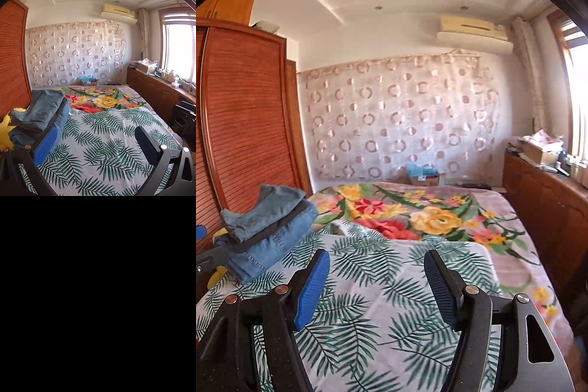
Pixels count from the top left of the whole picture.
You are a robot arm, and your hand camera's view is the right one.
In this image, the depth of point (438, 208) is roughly 46.0 in.
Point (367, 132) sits 83.0 in from the camera.
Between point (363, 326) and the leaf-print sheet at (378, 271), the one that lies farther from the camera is the leaf-print sheet at (378, 271).
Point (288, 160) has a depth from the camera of 47.7 in.
